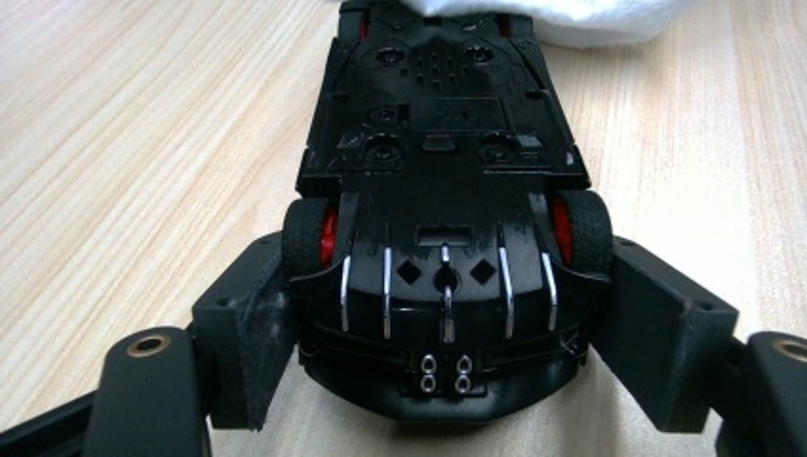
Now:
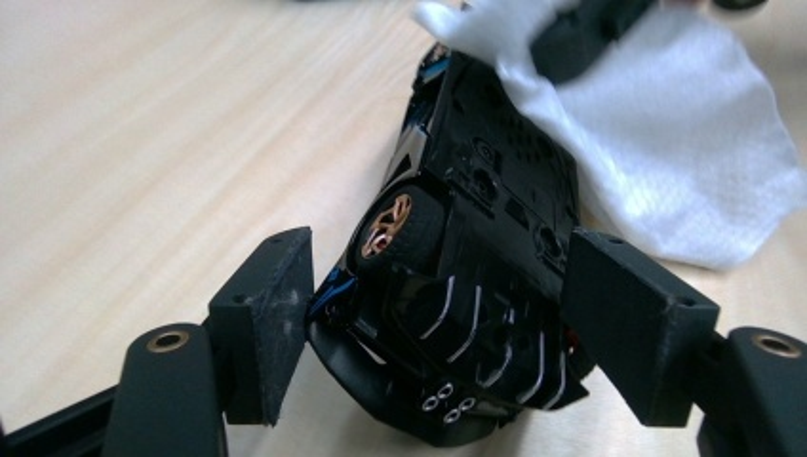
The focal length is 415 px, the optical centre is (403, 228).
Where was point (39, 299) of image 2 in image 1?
[25, 322]
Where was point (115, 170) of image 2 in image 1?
[87, 178]
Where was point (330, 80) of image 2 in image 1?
[295, 44]
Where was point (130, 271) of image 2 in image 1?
[109, 279]
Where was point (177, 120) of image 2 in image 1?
[144, 116]
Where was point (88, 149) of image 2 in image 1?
[60, 162]
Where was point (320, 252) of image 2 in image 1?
hidden
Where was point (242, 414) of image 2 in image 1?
on the gripper
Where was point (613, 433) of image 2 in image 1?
hidden
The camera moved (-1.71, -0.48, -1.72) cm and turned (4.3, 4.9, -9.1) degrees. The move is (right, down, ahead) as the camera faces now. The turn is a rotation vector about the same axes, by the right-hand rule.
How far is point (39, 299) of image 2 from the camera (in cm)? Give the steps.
Match in image 1: (25, 322)
Lens distortion: small
Without the rotation = (25, 322) rotated by (-4.3, -4.9, 9.1) degrees = (-67, 294)
Parallax in x = -67 - 39 = -106 px
Pixels from centre = -67 - 403 = -470 px
Depth = (focal length * move right - pixels from centre * move ahead) / parallax = (415 * (-1.71) - (-470) * (-1.72)) / (-106) = (-709.65 - 808.4) / (-106) = -1518.05 / (-106) = 14.3 cm
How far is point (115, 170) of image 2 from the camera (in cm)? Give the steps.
Match in image 1: (87, 178)
Lens distortion: small
Without the rotation = (87, 178) rotated by (-4.3, -4.9, 9.1) degrees = (42, 152)
Parallax in x = 42 - 115 = -73 px
Pixels from centre = 42 - 403 = -361 px
Depth = (focal length * move right - pixels from centre * move ahead) / parallax = (415 * (-1.71) - (-361) * (-1.72)) / (-73) = (-709.65 - 620.92) / (-73) = -1330.57 / (-73) = 18.2 cm
